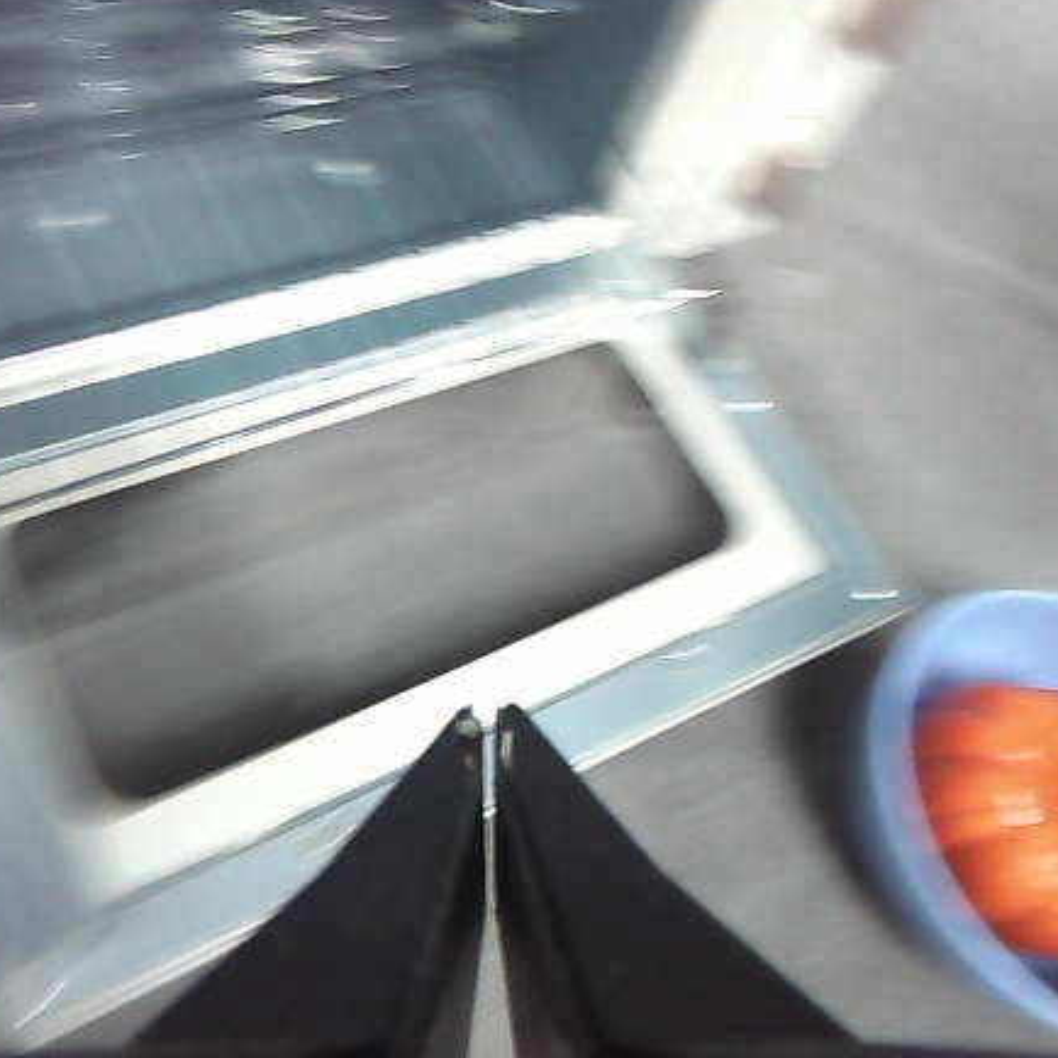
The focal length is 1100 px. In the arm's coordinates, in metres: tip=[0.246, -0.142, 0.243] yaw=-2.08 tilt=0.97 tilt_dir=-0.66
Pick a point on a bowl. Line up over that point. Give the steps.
Bowl: at (891, 766)
Where the gripper would land: (325, 1031)
Error right in the image ≈ 0.160 m
Error up in the image ≈ 0.069 m
Image right, in the arm's axes = (cos(yaw), sin(yaw)) = (cos(-2.08), sin(-2.08)) = (-0.487, -0.873)
Image up, in the arm's axes = (-sin(yaw), cos(yaw)) = (0.873, -0.487)
Move = error right · image right + error up · image up = 0.160 · (-0.487, -0.873) + 0.069 · (0.873, -0.487) = (-0.018, -0.173) m
Goal = tip + move = (0.246, -0.142) + (-0.018, -0.173) = (0.228, -0.315) m
Distance to move = √((-0.018)² + (-0.173)²) = 0.174 m
Lined up before the move (within 0.02 m)? 0.174 ≥ 0.02, so no
